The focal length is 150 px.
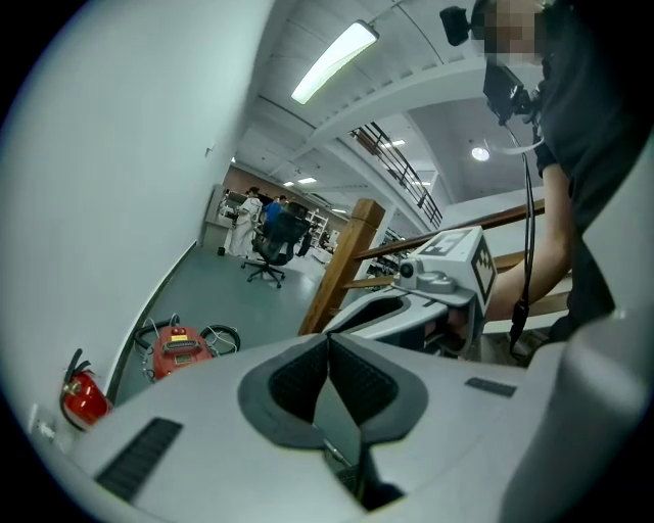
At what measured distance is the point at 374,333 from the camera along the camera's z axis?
0.333ft

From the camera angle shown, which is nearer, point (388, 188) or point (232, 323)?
point (232, 323)

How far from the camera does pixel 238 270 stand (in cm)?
206.4

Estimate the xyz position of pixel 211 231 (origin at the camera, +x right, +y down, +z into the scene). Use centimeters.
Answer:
(-188.4, -49.7, 218.5)

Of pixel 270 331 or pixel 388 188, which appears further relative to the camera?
pixel 388 188

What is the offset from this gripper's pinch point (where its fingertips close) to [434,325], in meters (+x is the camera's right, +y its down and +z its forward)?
(0.087, 0.002, 0.002)

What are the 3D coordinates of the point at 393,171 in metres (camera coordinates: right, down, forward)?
(1.785, -2.354, 3.483)

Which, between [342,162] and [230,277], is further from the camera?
[342,162]

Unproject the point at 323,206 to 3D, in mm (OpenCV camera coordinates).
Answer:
(-66, -1977, 5393)

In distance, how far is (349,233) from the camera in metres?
1.017

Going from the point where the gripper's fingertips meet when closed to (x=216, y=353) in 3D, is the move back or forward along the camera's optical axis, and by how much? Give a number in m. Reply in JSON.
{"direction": "forward", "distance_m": 0.399}

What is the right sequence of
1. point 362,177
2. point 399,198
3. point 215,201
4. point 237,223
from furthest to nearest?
1. point 399,198
2. point 362,177
3. point 237,223
4. point 215,201

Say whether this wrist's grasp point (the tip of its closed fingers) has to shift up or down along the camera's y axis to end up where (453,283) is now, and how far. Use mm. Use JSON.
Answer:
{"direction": "up", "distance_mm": 33}

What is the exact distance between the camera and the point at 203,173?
1287 mm

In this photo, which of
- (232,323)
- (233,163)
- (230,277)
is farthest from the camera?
(233,163)

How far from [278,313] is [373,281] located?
114.3cm

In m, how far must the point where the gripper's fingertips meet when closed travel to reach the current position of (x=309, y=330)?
1.140

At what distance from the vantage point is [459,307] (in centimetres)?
9.6

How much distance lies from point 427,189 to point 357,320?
6.199 meters

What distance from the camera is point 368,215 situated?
3.086 ft

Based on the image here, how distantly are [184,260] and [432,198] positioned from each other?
22.428 ft

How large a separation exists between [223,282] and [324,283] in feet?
4.235

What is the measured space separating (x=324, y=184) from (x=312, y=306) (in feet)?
15.022

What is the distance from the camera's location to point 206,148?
1.043 m

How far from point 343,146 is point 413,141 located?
2.478 m

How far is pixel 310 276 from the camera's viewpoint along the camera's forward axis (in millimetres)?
3187

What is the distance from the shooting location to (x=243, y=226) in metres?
2.560
